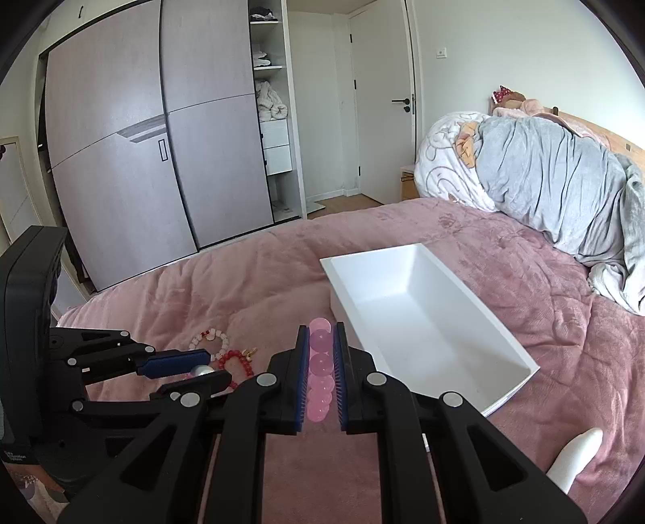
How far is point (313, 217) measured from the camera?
85.13 inches

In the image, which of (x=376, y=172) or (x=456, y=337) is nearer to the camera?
(x=456, y=337)

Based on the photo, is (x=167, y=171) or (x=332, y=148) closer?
(x=167, y=171)

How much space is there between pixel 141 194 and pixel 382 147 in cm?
197.7

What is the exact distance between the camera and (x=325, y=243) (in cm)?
54.7

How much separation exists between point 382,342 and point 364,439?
0.521ft

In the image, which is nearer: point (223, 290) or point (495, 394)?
point (495, 394)

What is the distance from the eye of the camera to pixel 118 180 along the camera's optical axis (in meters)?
1.08

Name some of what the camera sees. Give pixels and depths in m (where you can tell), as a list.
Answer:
- tray [464, 363]: 0.305 m
- wardrobe [141, 141]: 1.054 m
- pink bead bracelet [321, 363]
- door [383, 101]: 1.740 m

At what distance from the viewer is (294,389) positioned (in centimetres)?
7.6

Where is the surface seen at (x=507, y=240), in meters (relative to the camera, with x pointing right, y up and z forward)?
(0.560, 0.082, 0.593)

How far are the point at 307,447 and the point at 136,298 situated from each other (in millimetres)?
457

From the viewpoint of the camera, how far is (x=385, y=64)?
4.902 ft

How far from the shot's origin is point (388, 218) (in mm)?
651

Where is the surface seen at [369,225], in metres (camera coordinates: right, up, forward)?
(0.120, 0.108, 0.616)

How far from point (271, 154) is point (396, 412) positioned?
1.80m

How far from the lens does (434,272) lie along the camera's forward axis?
1.197 ft

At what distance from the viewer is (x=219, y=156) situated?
1387 mm
